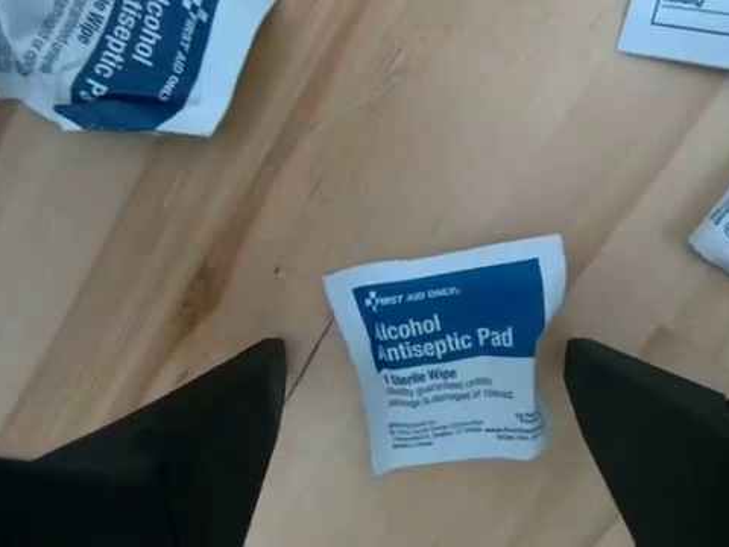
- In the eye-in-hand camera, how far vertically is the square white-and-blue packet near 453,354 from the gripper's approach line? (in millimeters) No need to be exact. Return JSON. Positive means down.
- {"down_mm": -4}
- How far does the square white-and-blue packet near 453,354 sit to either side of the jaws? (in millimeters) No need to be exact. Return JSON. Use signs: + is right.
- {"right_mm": 4}
